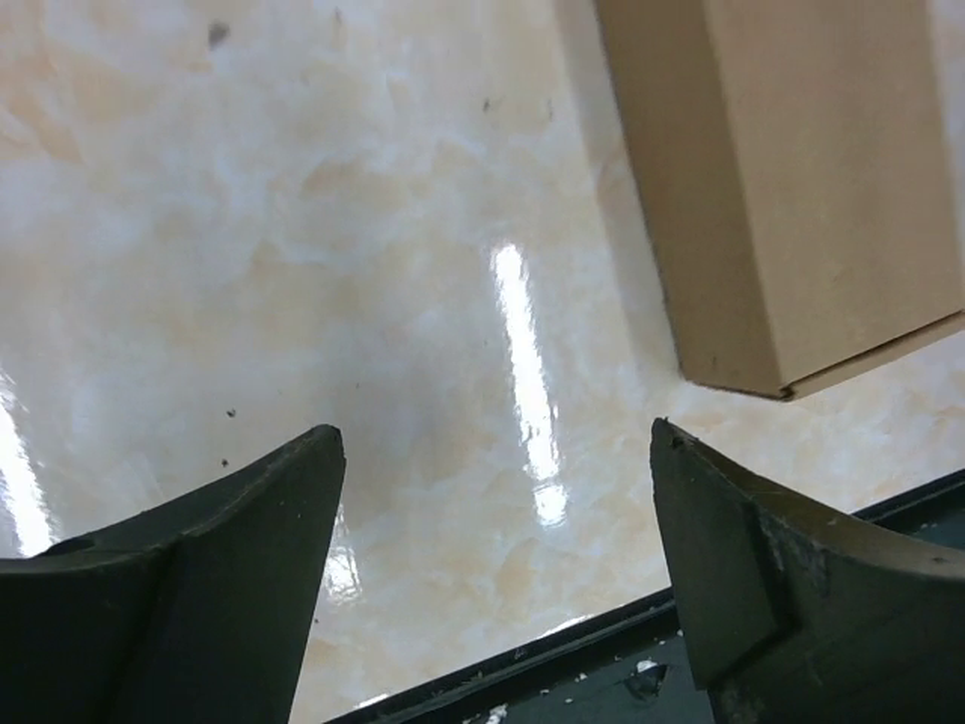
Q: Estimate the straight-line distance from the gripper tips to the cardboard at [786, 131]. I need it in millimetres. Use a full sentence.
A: The distance separating the cardboard at [786, 131] from the fingertips is 132 millimetres.
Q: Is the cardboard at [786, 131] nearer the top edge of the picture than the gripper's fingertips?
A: Yes.
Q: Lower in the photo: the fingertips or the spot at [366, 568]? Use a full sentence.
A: In the photo, the spot at [366, 568] appears lower than the fingertips.
